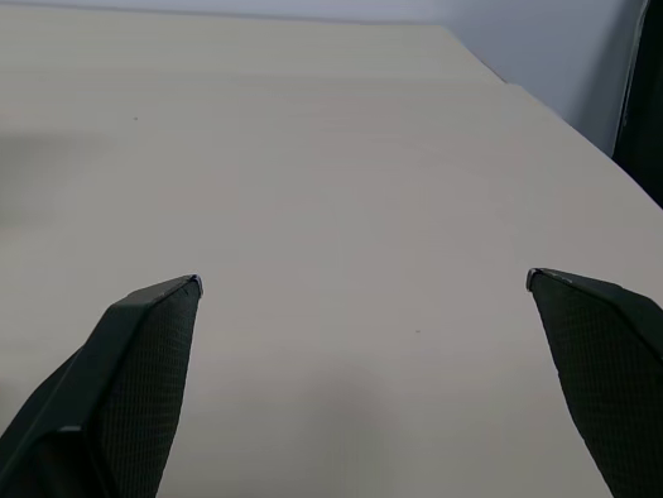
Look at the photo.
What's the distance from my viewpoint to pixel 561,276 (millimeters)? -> Around 94 mm
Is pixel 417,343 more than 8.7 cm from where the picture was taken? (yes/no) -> Yes
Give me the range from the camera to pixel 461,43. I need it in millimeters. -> Around 636 mm
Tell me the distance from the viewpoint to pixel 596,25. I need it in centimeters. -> Around 70.0 cm
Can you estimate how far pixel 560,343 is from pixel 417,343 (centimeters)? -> Around 11.8 cm
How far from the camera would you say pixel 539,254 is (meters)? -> Around 0.277 m
